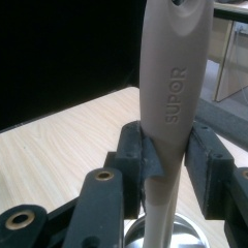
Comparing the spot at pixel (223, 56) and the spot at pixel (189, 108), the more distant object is the spot at pixel (223, 56).
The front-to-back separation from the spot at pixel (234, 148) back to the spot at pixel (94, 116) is 0.13 m.
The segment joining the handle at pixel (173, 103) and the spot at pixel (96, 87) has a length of 1.02 m.
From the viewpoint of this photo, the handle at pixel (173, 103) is 0.08 m away.
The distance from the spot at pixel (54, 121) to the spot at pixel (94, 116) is 0.11 m.
